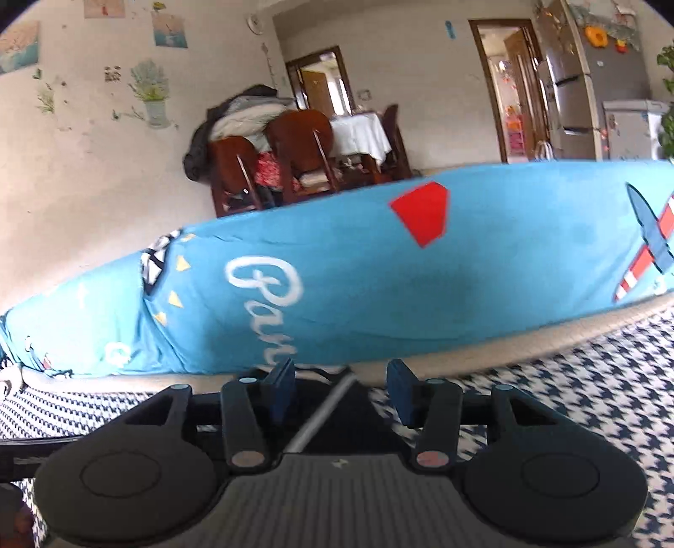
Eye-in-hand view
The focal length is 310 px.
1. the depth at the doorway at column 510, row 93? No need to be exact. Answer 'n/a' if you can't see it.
~11 feet
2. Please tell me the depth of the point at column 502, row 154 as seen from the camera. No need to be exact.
~11 feet
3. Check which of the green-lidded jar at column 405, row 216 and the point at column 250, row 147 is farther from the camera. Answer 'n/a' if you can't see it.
n/a
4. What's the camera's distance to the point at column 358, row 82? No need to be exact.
~11 feet
